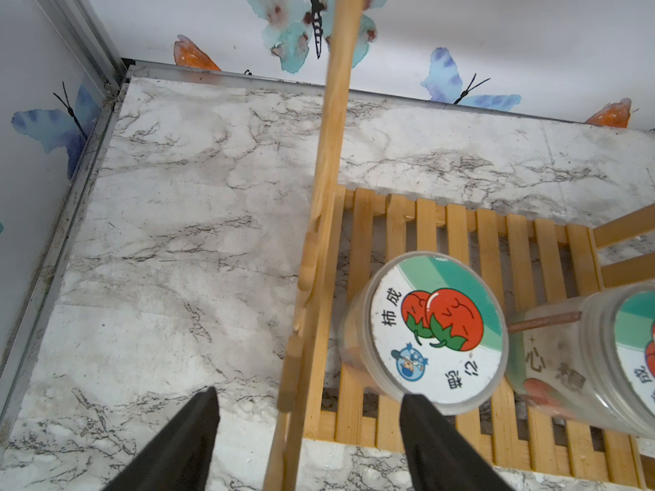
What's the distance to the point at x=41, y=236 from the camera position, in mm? 278
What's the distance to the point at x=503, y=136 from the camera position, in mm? 358
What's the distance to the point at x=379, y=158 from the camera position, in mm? 323
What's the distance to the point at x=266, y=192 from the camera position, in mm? 288
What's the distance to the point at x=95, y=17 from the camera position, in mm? 292
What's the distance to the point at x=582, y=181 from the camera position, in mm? 350
